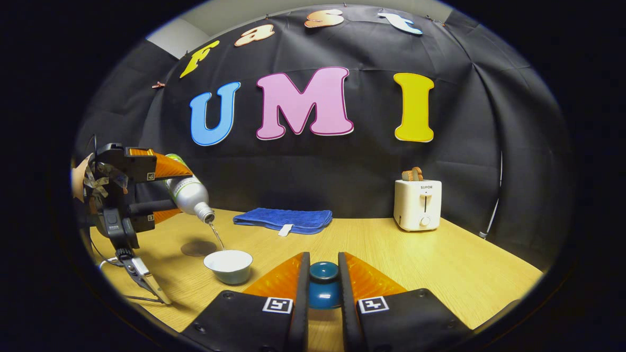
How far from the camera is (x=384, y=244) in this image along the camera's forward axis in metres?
0.36

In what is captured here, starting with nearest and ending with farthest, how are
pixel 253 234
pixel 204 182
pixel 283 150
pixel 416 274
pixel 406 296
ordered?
pixel 406 296
pixel 416 274
pixel 253 234
pixel 283 150
pixel 204 182

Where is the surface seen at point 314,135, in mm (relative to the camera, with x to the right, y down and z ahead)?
(6, -172, 622)

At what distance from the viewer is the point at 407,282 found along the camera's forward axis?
0.19 meters

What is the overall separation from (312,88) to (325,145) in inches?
10.47

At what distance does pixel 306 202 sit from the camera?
0.68 metres

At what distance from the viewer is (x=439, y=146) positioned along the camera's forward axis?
486mm

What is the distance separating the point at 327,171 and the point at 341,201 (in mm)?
147

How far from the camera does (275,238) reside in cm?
46.9

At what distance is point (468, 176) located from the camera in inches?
17.76

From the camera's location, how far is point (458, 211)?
47.8cm

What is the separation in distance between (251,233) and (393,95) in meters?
0.74

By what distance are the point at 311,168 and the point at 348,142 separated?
179mm

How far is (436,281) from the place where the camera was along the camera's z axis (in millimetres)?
163

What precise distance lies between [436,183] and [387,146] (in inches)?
9.94

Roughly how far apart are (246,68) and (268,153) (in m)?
0.54

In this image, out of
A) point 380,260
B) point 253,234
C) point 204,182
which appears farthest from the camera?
point 204,182

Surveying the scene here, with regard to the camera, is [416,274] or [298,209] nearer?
[416,274]

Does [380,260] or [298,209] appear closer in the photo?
[380,260]

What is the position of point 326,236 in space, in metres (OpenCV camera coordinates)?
(0.039, 0.204, 0.477)

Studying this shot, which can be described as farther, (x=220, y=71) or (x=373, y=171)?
(x=220, y=71)

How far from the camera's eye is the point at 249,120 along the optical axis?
2.223 ft

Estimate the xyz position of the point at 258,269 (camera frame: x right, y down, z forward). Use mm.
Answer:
(-113, 208, 279)
